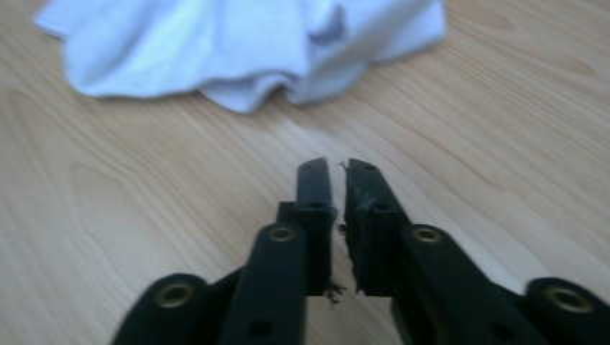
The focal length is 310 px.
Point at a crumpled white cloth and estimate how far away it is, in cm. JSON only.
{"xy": [245, 49], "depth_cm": 15.1}
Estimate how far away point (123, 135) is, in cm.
15.0
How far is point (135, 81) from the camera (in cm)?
15.7
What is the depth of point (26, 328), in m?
0.117
